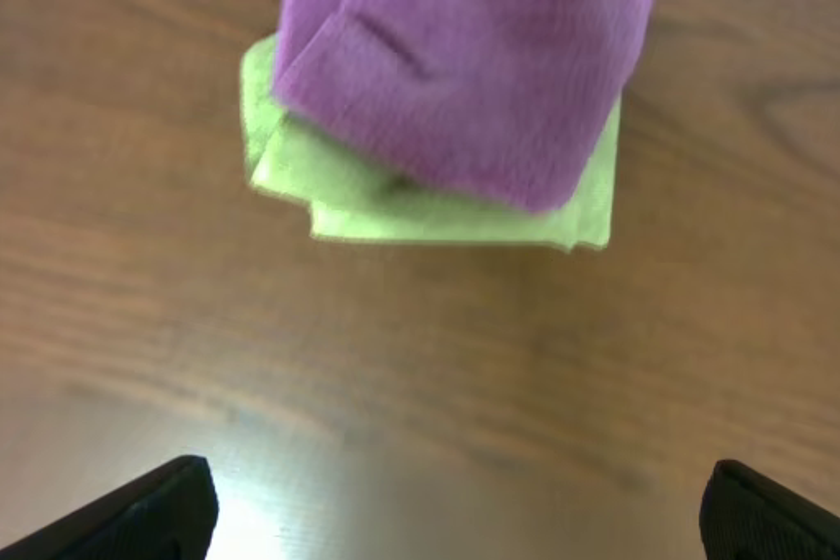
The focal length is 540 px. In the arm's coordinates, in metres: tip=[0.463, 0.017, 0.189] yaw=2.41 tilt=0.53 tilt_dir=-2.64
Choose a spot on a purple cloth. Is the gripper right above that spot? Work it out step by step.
Purple cloth: at (461, 87)
Spot straight below the gripper: (380, 372)
Gap right in the picture ≈ 0.025 m
Gap up in the picture ≈ 0.125 m
Picture right, in the arm's axes = (cos(yaw), sin(yaw)) = (cos(2.41), sin(2.41)) = (-0.744, 0.668)
Picture up, in the arm's axes = (-sin(yaw), cos(yaw)) = (-0.668, -0.744)
Move = gap right × picture right + gap up × picture up = 0.025 × (-0.744, 0.668) + 0.125 × (-0.668, -0.744) = (-0.102, -0.076) m
Goal = tip + move = (0.463, 0.017) + (-0.102, -0.076) = (0.361, -0.059) m
Distance to move = √((-0.102)² + (-0.076)²) = 0.127 m
Lined up (within 0.02 m)? 0.127 ≥ 0.02, so no
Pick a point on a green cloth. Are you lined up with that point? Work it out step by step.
Green cloth: at (371, 207)
Spot straight below the gripper: (380, 372)
Gap right in the picture ≈ -0.010 m
Gap up in the picture ≈ 0.078 m
Picture right, in the arm's axes = (cos(yaw), sin(yaw)) = (cos(2.41), sin(2.41)) = (-0.744, 0.668)
Picture up, in the arm's axes = (-sin(yaw), cos(yaw)) = (-0.668, -0.744)
Move = gap right × picture right + gap up × picture up = -0.010 × (-0.744, 0.668) + 0.078 × (-0.668, -0.744) = (-0.045, -0.065) m
Goal = tip + move = (0.463, 0.017) + (-0.045, -0.065) = (0.418, -0.048) m
Distance to move = √((-0.045)² + (-0.065)²) = 0.079 m
Lined up (within 0.02 m)? 0.079 ≥ 0.02, so no
